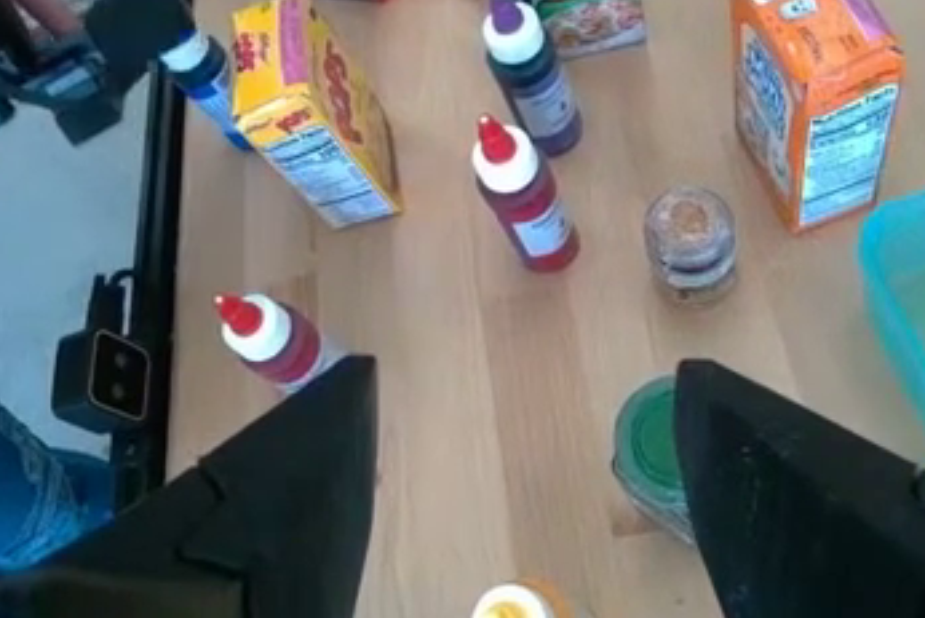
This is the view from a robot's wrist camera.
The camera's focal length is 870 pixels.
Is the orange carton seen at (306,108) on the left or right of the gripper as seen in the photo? Left
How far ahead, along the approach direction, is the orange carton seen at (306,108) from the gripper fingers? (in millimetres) 308 millimetres
